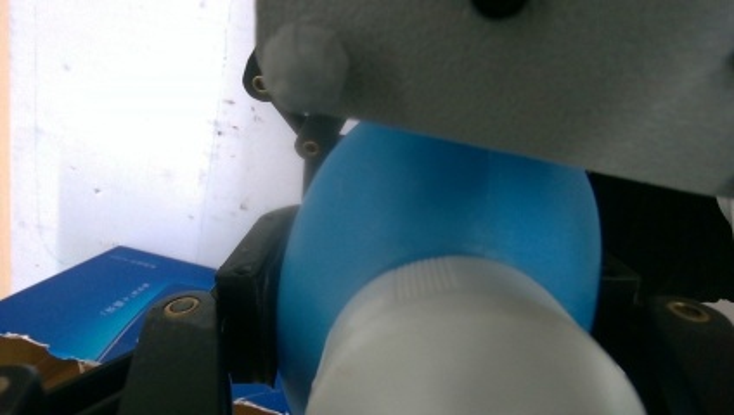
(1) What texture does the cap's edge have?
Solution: Fine ridges
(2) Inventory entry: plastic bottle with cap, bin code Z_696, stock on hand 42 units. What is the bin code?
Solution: Z_696
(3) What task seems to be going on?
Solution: A robot gripper grasping a bottle
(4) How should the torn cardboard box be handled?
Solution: Lift it gently from underneath so the torn edge doesn't rip further.
(5) How far does the white cap located at (468, 329) lie from the point of view of this shot? [inches] Round it.
Solution: 2
(6) Checking: how far is the spot at (400, 178) from my camera right now? [inches] Round it.
Solution: 3
(7) how far apart the spot at (142, 38) and the white cap located at (468, 329)
[inches] Round it.
Solution: 16
